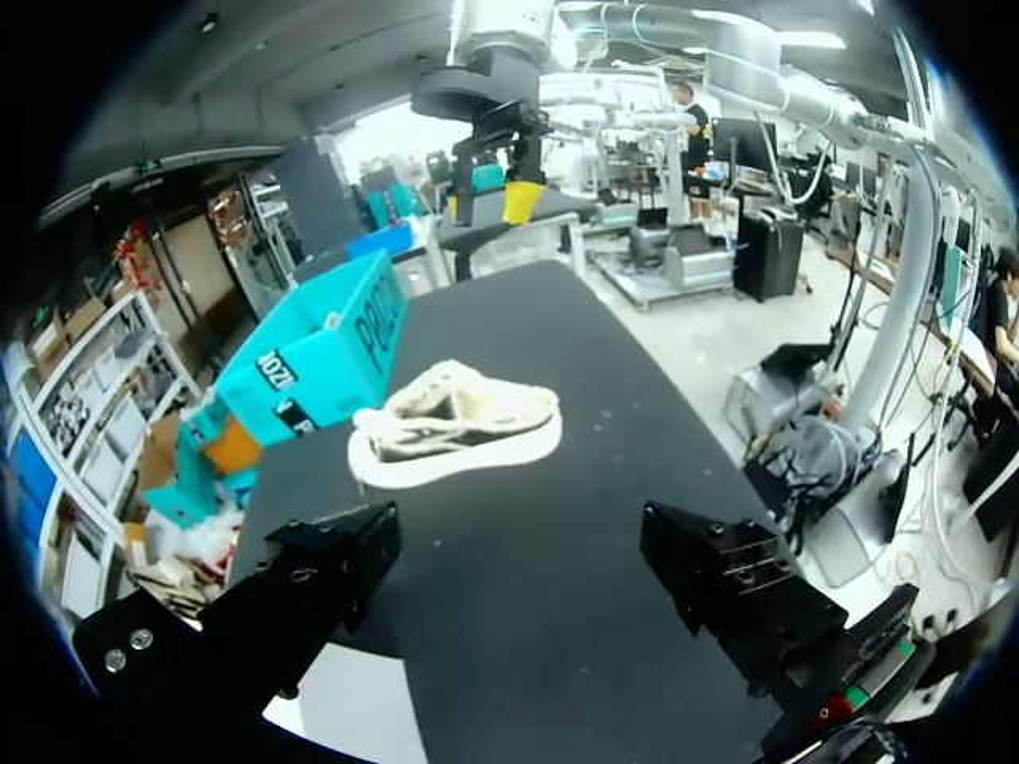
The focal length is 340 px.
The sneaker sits 0.36 m from the camera.
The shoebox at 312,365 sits 0.42 m from the camera.
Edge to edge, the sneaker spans 0.12 m.
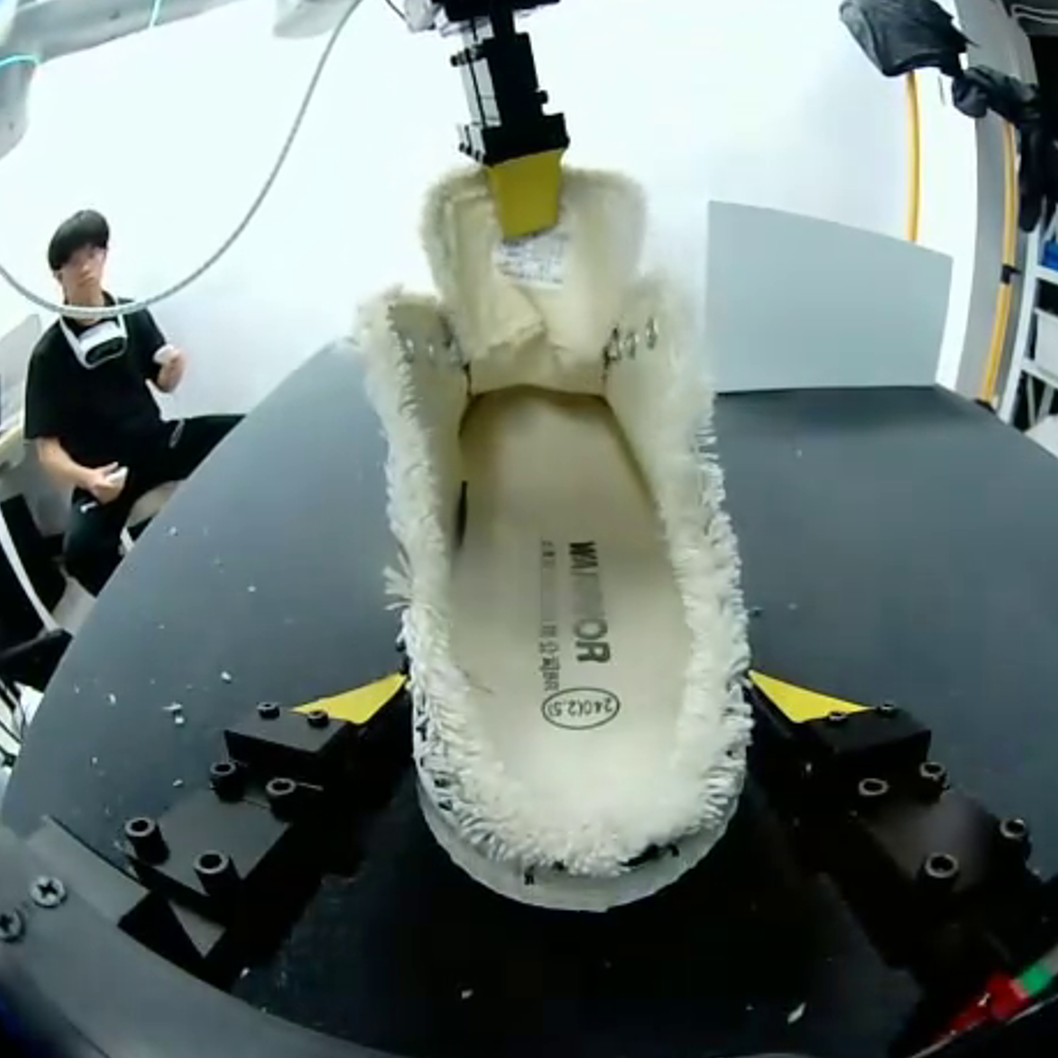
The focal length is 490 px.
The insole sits 0.12 m from the camera.
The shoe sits 0.13 m from the camera.
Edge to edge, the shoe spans 0.07 m.
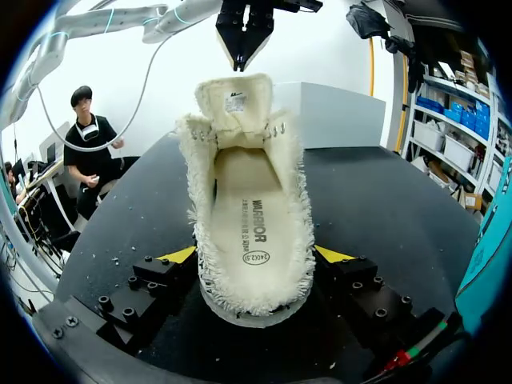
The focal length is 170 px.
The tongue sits 0.16 m from the camera.
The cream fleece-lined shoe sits 0.19 m from the camera.
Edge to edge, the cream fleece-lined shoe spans 0.07 m.
